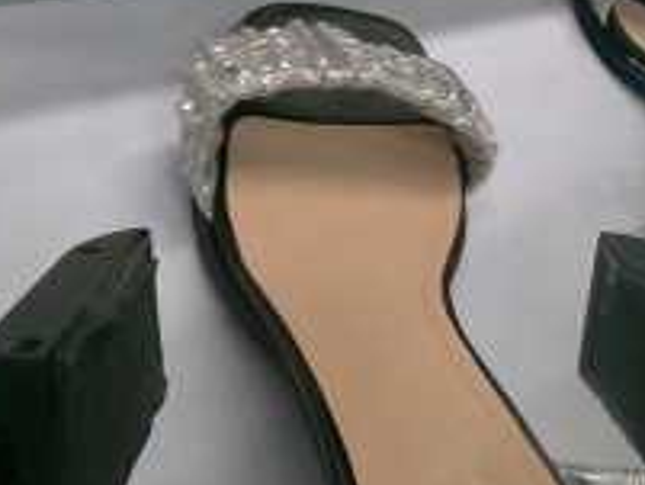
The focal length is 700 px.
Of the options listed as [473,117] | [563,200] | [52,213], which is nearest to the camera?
[52,213]

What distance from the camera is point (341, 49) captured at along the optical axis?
0.643ft

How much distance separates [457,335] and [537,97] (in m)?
0.16

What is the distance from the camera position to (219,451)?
164mm

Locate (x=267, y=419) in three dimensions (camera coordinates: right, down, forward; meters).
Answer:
(-0.014, 0.045, 0.173)

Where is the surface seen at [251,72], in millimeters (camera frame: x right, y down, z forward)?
(-19, -44, 187)

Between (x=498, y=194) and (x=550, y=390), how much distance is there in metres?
0.08

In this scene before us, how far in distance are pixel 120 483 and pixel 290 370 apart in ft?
0.21

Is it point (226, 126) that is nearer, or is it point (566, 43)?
point (226, 126)

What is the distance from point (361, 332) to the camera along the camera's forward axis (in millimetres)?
158

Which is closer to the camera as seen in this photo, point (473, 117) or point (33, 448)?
point (33, 448)

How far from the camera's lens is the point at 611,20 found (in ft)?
1.08

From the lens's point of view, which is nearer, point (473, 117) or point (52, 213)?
point (52, 213)

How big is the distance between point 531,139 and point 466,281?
84 millimetres

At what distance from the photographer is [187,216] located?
0.650 ft

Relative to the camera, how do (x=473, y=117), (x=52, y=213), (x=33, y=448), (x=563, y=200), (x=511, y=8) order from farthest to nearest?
(x=511, y=8) > (x=563, y=200) > (x=473, y=117) > (x=52, y=213) > (x=33, y=448)

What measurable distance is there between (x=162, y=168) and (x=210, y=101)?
2.9cm

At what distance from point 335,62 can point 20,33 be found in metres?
0.10

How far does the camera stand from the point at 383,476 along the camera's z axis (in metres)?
0.13

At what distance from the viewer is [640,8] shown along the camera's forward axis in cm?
34.1

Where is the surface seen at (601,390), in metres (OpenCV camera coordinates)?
(0.041, 0.022, 0.101)

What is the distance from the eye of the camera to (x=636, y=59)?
12.66 inches

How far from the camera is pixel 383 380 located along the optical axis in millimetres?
146
